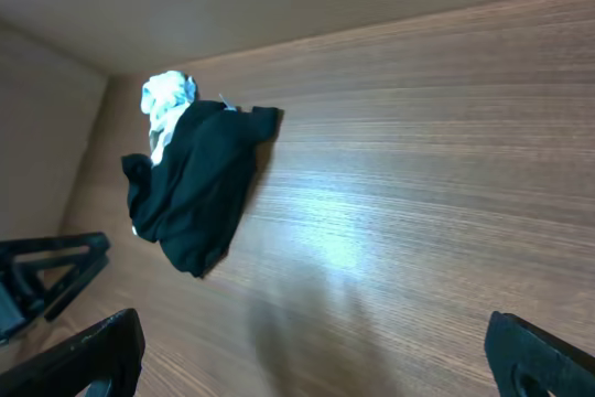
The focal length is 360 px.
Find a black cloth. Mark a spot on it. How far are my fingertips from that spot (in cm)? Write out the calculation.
Where the fingertips would meet: pixel (322, 328), depth ≈ 9.5 cm
Black cloth: pixel (187, 192), depth ≈ 49.9 cm
Forward = object depth - fingertip depth = 49.9 - 9.5 = 40.4 cm
Right of the fingertips ≈ -18.8 cm
Down from the fingertips ≈ -4.2 cm
Total distance = sqrt(forward^2 + right^2 + down^2) = sqrt(40.4^2 + (-18.8)^2 + (-4.2)^2) = 44.8 cm
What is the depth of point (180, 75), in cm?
66.8
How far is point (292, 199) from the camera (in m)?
0.477
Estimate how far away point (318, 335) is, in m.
0.406
